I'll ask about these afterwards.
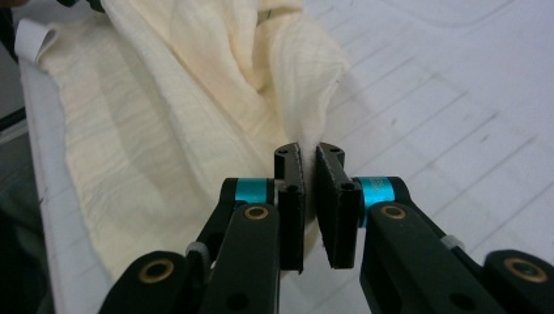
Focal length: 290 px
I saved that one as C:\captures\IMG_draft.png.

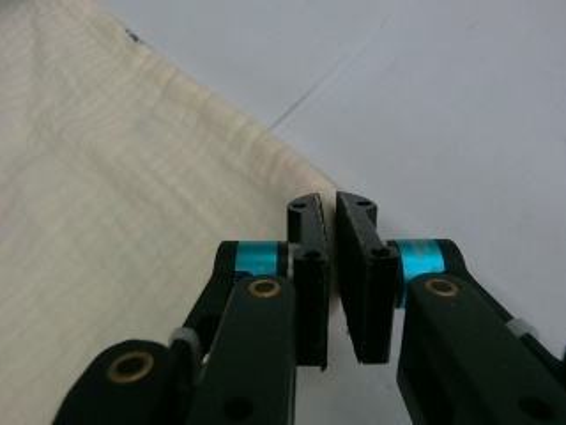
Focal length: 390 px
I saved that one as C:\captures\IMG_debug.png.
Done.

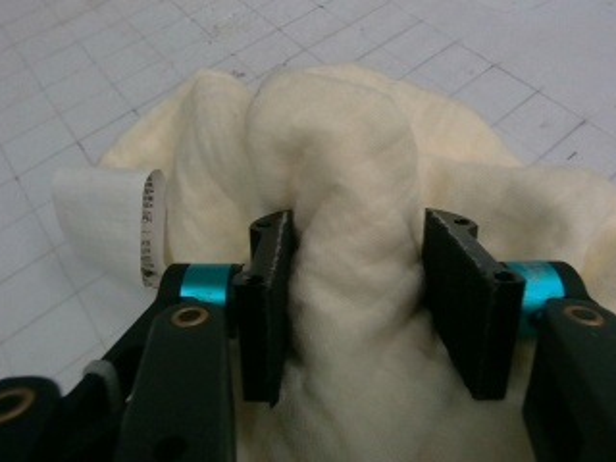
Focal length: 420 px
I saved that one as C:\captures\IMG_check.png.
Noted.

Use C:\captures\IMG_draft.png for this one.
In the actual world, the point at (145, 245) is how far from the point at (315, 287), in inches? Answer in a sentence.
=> The point at (145, 245) and the point at (315, 287) sit about 3.5 inches from each other.
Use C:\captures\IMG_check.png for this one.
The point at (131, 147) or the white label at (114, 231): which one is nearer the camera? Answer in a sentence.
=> Of the two, the point at (131, 147) and the white label at (114, 231), the one nearest the camera is the white label at (114, 231).
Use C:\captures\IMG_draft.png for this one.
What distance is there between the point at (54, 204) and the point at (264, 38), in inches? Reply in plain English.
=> Straight-line distance, the point at (54, 204) to the point at (264, 38): 6.6 inches.
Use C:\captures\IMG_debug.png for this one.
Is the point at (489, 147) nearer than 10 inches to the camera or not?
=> Yes
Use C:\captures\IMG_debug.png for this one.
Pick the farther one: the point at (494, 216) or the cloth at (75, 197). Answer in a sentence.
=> Of the point at (494, 216) and the cloth at (75, 197), the one sitting further away is the cloth at (75, 197).
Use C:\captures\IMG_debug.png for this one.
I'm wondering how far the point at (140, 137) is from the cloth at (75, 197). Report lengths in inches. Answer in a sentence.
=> As the crow flies, the cloth at (75, 197) to the point at (140, 137) is 1.5 inches.
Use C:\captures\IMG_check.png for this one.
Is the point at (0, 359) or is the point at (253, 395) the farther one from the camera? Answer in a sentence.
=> Of the two, the point at (0, 359) and the point at (253, 395), the farther is the point at (0, 359).
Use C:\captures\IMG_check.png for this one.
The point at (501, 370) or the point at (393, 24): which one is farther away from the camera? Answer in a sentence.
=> In terms of distance to the camera, between the point at (501, 370) and the point at (393, 24) the larger belongs to the point at (393, 24).
